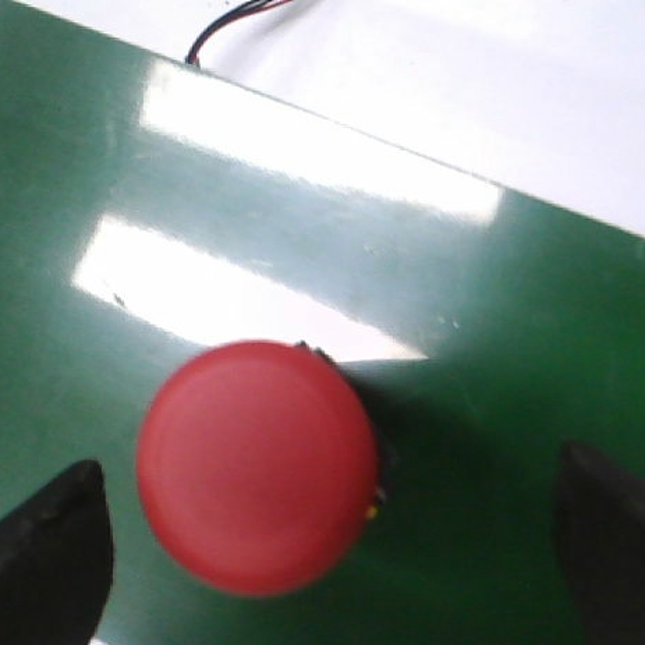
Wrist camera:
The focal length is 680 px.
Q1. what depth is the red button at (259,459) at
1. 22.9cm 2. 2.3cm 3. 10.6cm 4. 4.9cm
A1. 3.

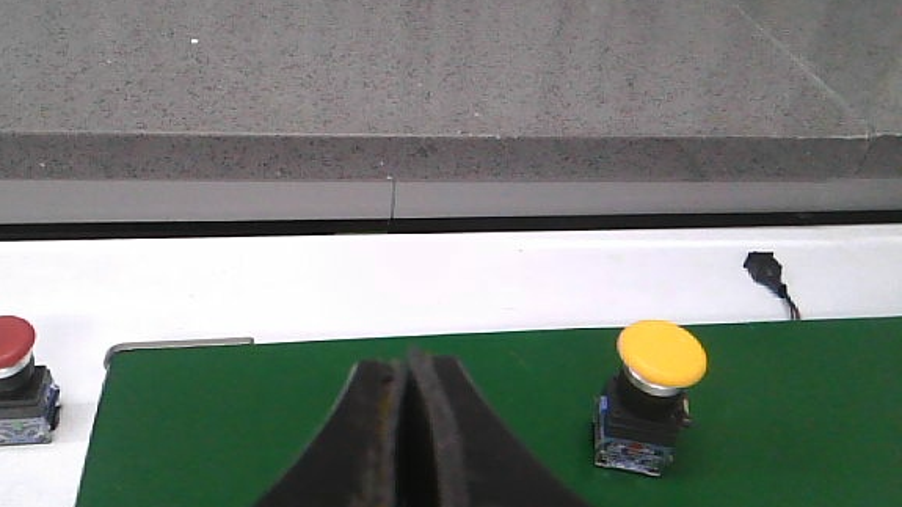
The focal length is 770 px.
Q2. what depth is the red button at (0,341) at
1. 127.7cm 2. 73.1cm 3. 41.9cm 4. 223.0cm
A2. 3.

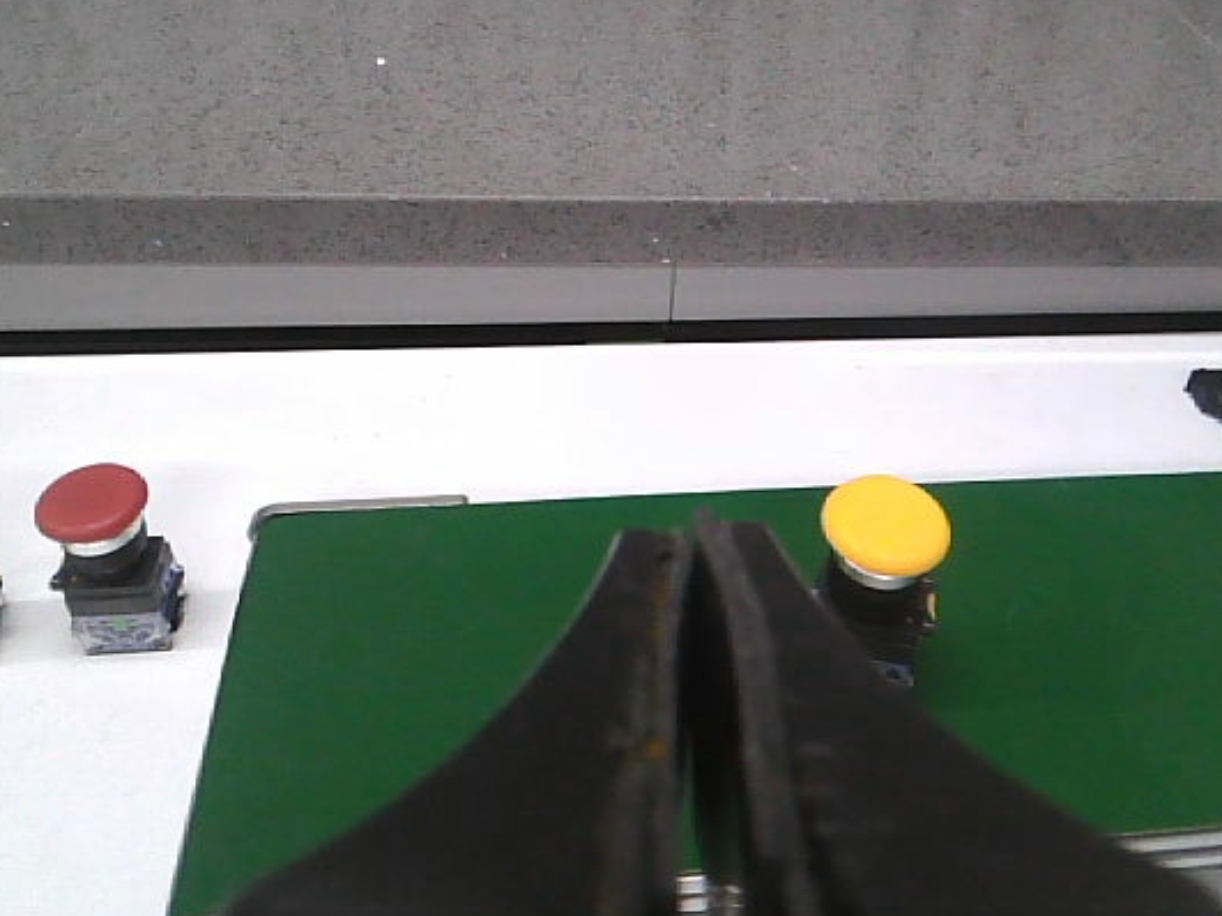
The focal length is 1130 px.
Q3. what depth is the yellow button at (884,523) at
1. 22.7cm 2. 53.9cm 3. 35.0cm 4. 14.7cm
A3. 3.

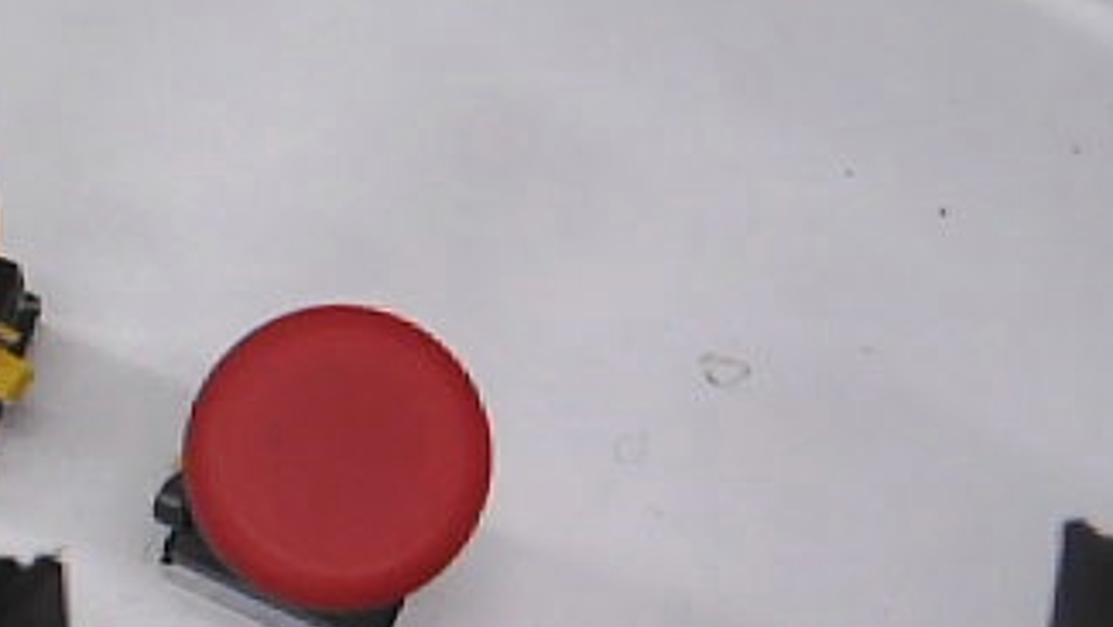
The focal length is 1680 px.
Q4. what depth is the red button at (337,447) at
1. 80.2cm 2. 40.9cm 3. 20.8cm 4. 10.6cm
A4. 3.

